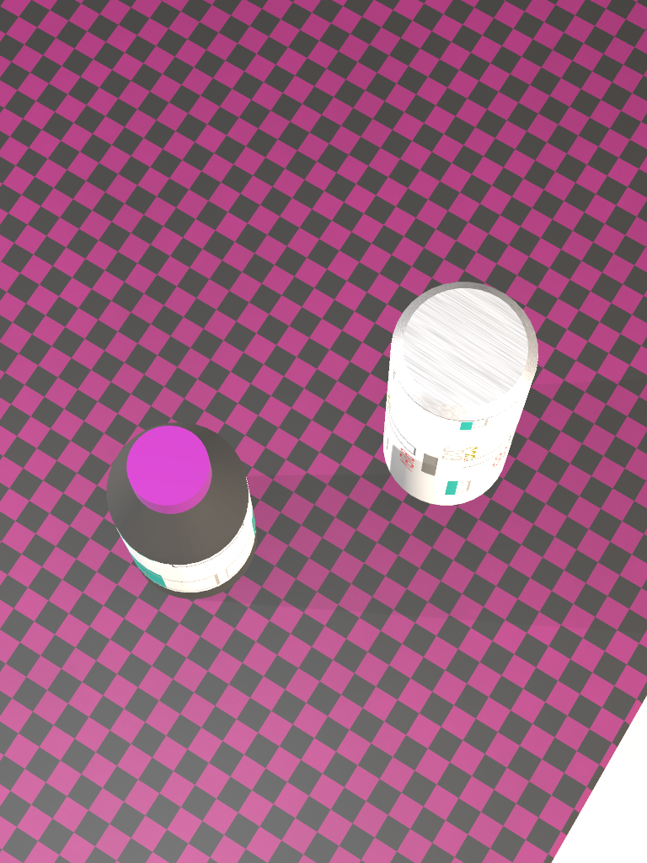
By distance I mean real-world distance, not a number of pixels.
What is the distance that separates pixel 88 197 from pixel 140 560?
0.188 meters

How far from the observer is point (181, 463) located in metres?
0.636

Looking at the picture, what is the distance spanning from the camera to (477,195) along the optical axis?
0.791 meters

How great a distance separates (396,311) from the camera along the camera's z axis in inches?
30.55

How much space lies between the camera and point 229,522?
66.3cm

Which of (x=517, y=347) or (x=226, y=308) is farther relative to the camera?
(x=226, y=308)

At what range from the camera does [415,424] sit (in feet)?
2.137

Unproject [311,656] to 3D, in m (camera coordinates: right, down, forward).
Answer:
(-0.005, 0.094, 0.733)

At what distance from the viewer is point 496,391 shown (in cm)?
62.5

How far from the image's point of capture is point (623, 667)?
2.398 feet

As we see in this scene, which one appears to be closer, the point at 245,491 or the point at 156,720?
the point at 245,491

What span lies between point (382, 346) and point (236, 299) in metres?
0.068

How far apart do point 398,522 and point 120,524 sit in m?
0.138

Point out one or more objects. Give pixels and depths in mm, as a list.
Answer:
- bottle [184,509]: 642 mm

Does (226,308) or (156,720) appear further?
(226,308)

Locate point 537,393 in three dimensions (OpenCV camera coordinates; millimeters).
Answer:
(93, -16, 765)

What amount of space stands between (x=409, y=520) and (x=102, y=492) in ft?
0.433

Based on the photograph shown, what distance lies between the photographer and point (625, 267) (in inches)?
30.73
